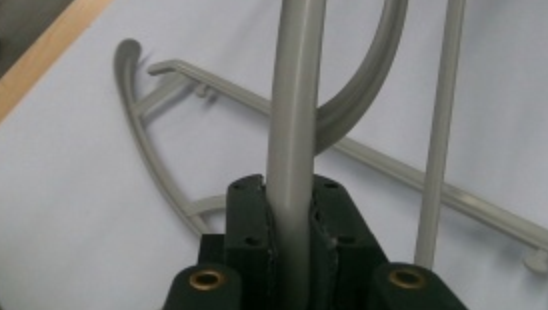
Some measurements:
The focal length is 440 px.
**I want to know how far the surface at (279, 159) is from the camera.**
The surface at (279, 159) appears at a camera distance of 9.5 centimeters.

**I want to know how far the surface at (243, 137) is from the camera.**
The surface at (243, 137) appears at a camera distance of 29.8 centimeters.

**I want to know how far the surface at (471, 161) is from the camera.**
The surface at (471, 161) appears at a camera distance of 24.6 centimeters.

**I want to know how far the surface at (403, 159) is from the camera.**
The surface at (403, 159) appears at a camera distance of 25.8 centimeters.

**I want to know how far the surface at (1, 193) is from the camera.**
The surface at (1, 193) appears at a camera distance of 34.1 centimeters.

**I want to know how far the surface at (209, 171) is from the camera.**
The surface at (209, 171) appears at a camera distance of 29.2 centimeters.

